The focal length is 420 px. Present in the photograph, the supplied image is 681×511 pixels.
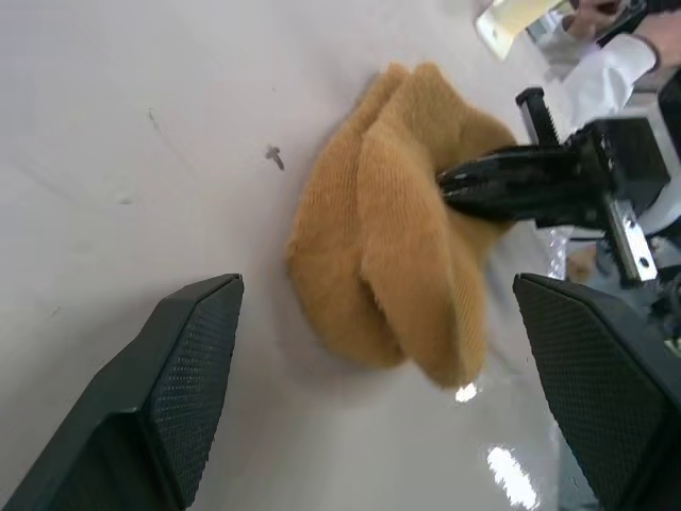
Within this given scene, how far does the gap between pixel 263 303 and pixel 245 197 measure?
32 mm

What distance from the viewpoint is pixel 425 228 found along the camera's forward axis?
0.12m

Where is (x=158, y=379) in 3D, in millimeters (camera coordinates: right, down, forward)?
(-26, 18, 61)

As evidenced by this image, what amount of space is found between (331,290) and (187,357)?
0.05 meters

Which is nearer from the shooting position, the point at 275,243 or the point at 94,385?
the point at 94,385

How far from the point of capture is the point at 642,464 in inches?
2.38

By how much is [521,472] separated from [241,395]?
12.8cm

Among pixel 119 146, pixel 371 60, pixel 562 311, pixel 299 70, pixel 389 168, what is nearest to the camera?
pixel 562 311

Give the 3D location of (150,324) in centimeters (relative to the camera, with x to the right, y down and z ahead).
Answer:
(-3.3, 1.2, 7.4)

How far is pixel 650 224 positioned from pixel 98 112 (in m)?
0.22

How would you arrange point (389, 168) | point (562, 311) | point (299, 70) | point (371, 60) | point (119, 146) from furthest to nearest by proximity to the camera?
point (371, 60) > point (299, 70) > point (389, 168) > point (119, 146) > point (562, 311)

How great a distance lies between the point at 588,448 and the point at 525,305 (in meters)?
0.04

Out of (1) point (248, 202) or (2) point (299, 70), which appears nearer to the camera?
(1) point (248, 202)

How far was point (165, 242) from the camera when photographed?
10.0 cm

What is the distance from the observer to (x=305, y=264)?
120 mm

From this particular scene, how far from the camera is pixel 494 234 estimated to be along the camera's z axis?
0.623 ft

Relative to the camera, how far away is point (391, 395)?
129 mm

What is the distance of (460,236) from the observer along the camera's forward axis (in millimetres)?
169

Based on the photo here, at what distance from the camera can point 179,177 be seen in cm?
10.9

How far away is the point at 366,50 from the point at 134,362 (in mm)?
192

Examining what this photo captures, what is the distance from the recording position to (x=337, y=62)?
0.18 m

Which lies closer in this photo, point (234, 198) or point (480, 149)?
point (234, 198)

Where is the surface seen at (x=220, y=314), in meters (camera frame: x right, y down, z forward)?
(-0.025, 0.012, 0.089)
